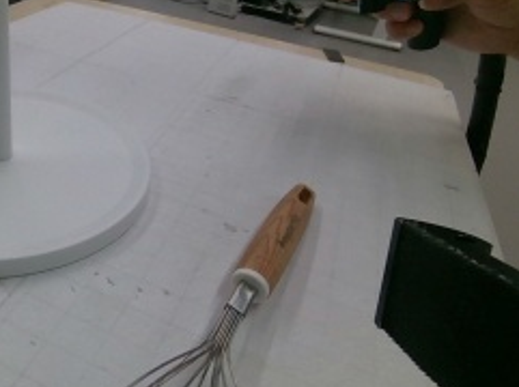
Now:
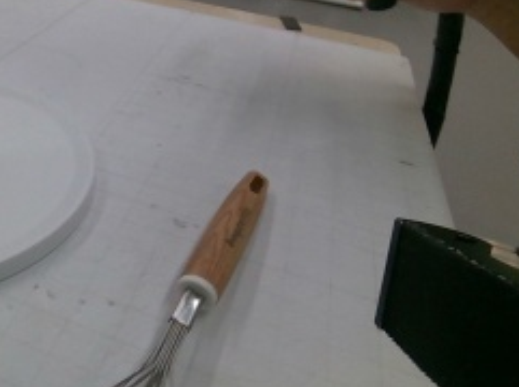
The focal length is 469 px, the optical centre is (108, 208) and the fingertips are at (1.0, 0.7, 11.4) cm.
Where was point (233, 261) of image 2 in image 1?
[284, 261]
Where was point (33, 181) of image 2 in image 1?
[93, 181]
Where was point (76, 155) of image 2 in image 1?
[132, 161]
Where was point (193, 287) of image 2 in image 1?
[247, 279]
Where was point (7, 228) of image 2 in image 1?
[70, 220]
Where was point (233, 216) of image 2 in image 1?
[283, 221]
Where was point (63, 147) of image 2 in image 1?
[120, 153]
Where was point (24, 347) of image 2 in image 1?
[87, 323]
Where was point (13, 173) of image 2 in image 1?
[75, 172]
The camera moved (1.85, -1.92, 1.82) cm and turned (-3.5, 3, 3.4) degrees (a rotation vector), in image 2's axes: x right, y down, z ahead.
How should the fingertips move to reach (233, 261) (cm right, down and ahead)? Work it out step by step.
Match in image 1: (284, 261)
Lens distortion: small
With the camera's turn undone = (284, 261) rotated by (3.5, -3, -3.4) degrees = (258, 222)
Shift in y = 222 - 261 = -39 px
Pixels from centre = 222 - 208 = 14 px
Depth = (focal length × move down - pixels from centre × move ahead) / shift = (469 × (-1.92) - 14 × 1.82) / (-39) = (-900.48 - 25.48) / (-39) = -925.96 / (-39) = 23.7 cm
Right of the camera = (x - centre x) × depth / focal length = (233 - 108) × 23.7 / 469 = 6.3 cm
Down from the camera = (y - centre y) × depth / focal length = (261 - 208) × 23.7 / 469 = 2.7 cm
From the fingertips = (right, down, depth) - fingertips = (6.3, 2.7, 23.7) - (1.0, 0.7, 11.4) = (5.3, 2.0, 12.3) cm
Would closing now pinch that exact spot? no
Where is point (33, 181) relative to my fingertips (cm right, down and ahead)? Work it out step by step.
Match in image 1: (93, 181)
Lens distortion: small
With the camera's turn undone = (93, 181) rotated by (3.5, -3, -3.4) degrees = (66, 154)
Shift in x = 66 - 33 = 33 px
Pixels from centre = 66 - 108 = -42 px
Depth = (focal length × move right - pixels from centre × move ahead) / shift = (469 × 1.85 - (-42) × 1.82) / 33 = (867.65 - (-76.44)) / 33 = 944.09 / 33 = 28.6 cm
Right of the camera = (x - centre x) × depth / focal length = (33 - 108) × 28.6 / 469 = -4.6 cm
Down from the camera = (y - centre y) × depth / focal length = (181 - 208) × 28.6 / 469 = -1.6 cm
From the fingertips = (right, down, depth) - fingertips = (-4.6, -1.6, 28.6) - (1.0, 0.7, 11.4) = (-5.6, -2.3, 17.2) cm
Would closing now pinch that exact spot? no
